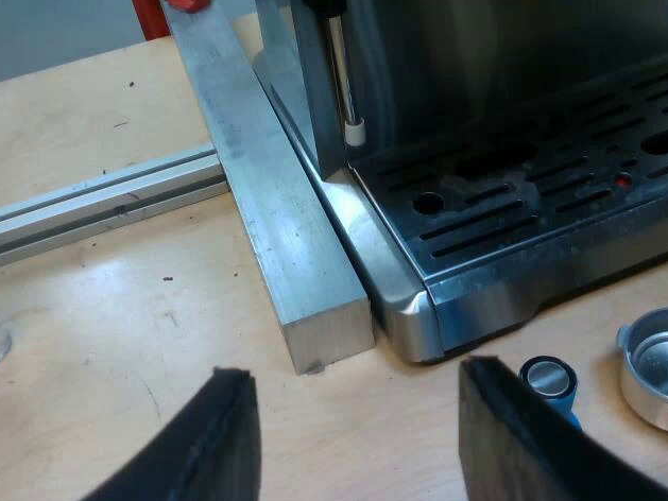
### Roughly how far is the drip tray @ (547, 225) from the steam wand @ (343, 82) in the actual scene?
0.143 meters

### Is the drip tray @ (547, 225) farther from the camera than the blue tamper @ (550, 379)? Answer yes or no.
yes

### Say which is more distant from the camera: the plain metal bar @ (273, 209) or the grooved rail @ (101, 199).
the grooved rail

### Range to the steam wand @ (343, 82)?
0.376 meters

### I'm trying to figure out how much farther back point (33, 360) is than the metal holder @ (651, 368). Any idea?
0.079 meters

